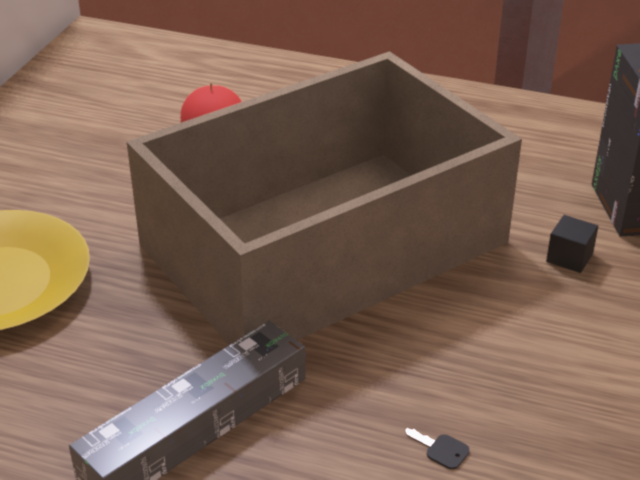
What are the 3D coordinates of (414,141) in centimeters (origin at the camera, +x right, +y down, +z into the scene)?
(9.7, -10.1, 115.2)

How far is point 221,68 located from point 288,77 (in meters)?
0.085

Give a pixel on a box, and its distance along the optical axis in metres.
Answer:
[192,409], 0.866 metres

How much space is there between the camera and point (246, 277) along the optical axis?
0.905m

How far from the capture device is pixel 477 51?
320.2 centimetres

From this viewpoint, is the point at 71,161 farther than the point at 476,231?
Yes

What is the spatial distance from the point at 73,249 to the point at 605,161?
53.1cm

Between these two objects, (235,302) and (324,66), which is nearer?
(235,302)

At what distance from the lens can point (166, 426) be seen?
85.2 cm

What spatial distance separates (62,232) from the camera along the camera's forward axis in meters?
1.080

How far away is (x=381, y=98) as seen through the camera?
1164mm

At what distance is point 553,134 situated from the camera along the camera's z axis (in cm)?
124.8

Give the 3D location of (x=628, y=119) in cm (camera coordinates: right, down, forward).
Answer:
(29.1, -11.4, 105.4)

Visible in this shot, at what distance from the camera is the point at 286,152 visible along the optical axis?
3.694 ft

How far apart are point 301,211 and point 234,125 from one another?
0.392ft

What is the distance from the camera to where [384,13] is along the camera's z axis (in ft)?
11.121

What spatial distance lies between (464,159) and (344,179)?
0.207m

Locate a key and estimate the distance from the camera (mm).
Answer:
(443,449), 882 mm
